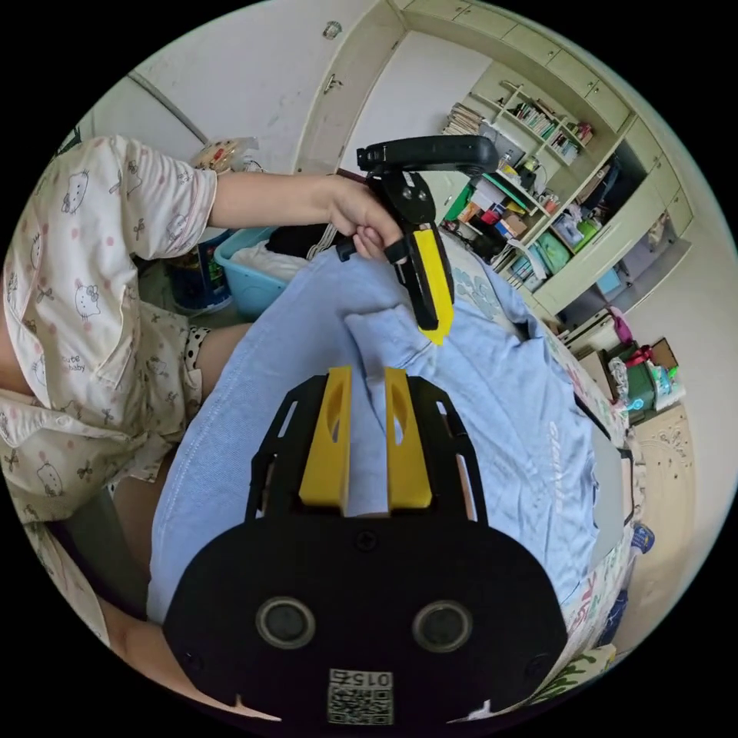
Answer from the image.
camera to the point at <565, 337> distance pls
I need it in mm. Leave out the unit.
2068

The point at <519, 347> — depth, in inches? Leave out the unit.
18.1

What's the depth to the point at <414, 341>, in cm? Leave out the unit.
29.9

